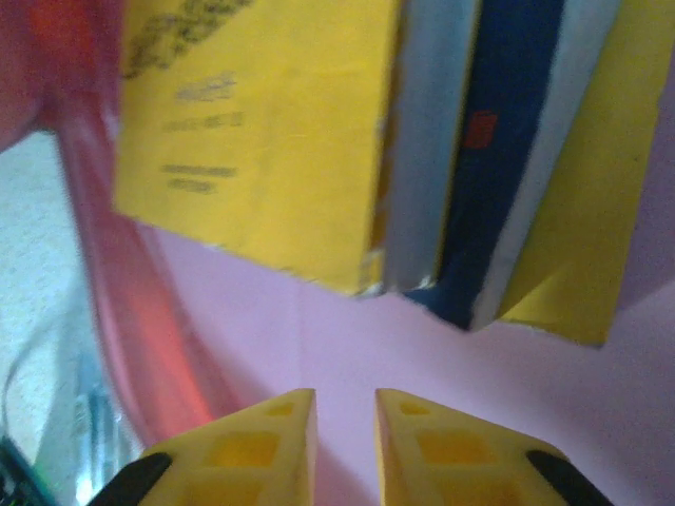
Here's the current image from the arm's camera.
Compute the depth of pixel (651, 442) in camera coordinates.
~11.0 cm
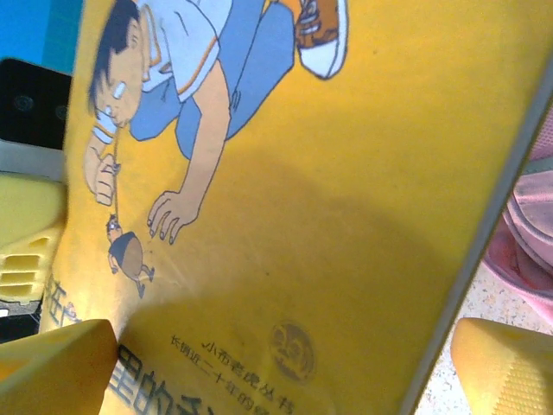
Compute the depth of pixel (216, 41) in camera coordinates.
~8.1 cm
